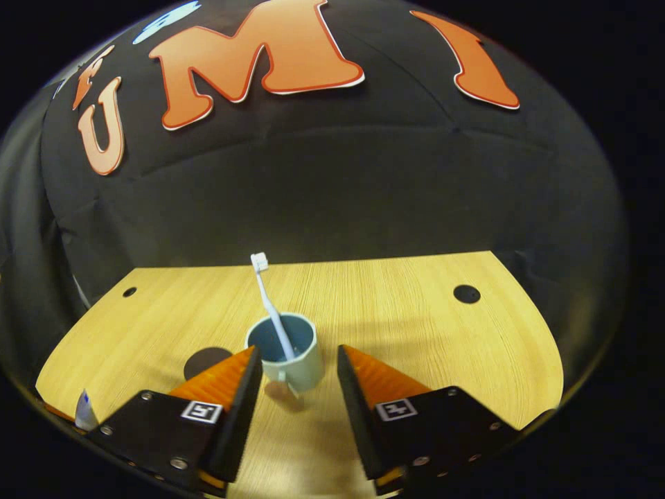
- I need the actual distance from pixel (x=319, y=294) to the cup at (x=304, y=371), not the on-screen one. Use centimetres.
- 19.3 cm.
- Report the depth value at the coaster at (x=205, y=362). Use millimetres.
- 243 mm.
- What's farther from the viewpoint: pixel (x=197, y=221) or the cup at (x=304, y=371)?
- Pixel (x=197, y=221).
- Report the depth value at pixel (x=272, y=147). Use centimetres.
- 30.9 cm.
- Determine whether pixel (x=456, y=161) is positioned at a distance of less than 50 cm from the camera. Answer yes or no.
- Yes.
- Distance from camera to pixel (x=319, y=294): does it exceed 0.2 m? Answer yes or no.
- Yes.
